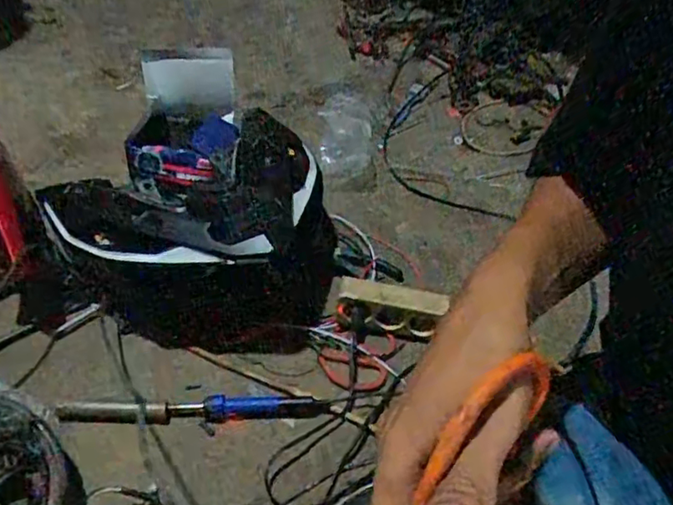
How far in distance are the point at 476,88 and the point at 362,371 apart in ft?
2.223

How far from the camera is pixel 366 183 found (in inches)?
39.47

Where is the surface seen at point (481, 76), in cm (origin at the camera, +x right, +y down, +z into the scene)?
(29.5, -35.9, 117.2)

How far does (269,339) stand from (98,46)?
2.342 feet

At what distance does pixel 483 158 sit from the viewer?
105.4 centimetres

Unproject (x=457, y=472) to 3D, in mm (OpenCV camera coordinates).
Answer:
(48, 87, 227)

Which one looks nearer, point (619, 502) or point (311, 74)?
point (619, 502)

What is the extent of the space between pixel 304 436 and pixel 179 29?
92.3 cm

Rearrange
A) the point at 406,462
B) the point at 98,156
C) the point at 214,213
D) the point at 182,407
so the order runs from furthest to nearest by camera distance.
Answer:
the point at 98,156
the point at 214,213
the point at 182,407
the point at 406,462

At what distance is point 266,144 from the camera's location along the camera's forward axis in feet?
2.735

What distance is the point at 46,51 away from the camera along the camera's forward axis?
3.529 feet

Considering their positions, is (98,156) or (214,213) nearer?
(214,213)

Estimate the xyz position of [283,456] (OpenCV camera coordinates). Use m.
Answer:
(-0.063, 0.241, 0.679)

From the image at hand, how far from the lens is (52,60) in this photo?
1098 millimetres

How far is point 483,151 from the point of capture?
1.067 metres

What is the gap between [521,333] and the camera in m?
0.272

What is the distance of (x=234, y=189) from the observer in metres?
0.801

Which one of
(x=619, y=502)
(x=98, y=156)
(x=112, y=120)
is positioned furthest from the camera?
(x=112, y=120)

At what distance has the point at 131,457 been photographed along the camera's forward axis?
0.671 m

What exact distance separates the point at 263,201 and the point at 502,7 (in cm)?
77.4

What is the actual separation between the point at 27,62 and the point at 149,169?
14.91 inches

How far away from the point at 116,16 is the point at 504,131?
757 millimetres

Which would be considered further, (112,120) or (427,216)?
(112,120)
